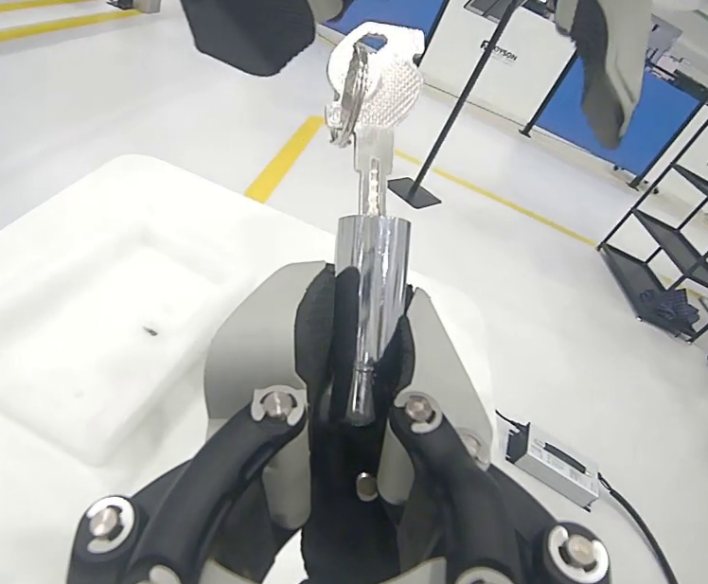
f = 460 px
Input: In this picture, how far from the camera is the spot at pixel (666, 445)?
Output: 1.806 m
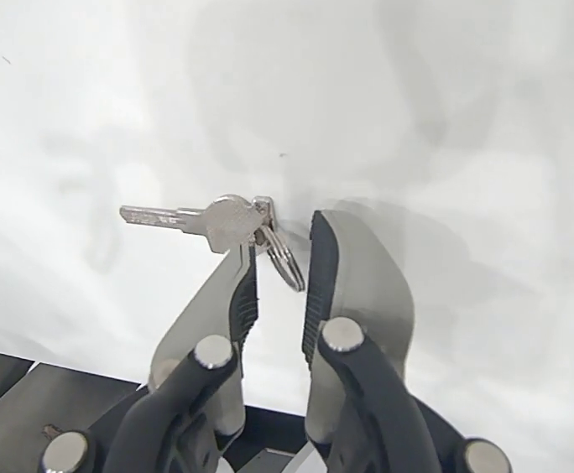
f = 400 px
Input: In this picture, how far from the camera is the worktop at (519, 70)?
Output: 0.079 m
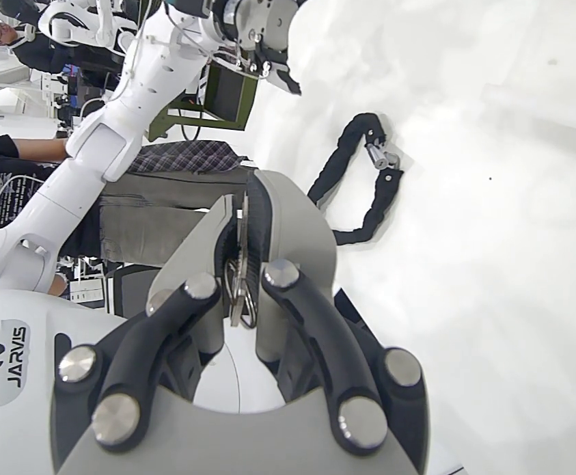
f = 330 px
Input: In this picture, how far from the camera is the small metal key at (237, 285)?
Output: 0.116 m
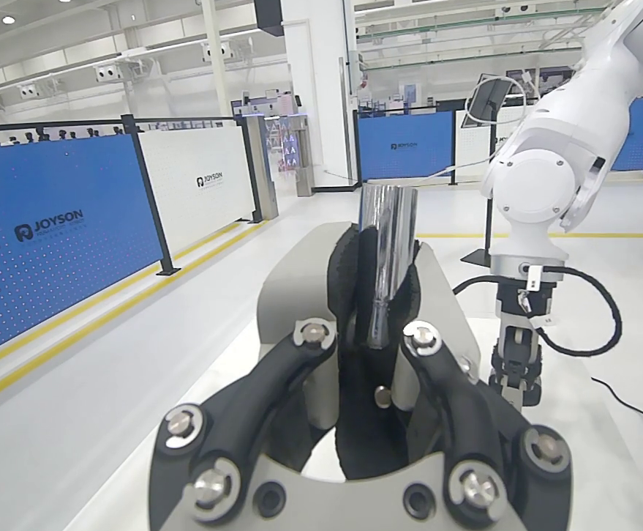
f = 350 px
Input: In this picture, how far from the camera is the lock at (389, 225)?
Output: 0.104 m
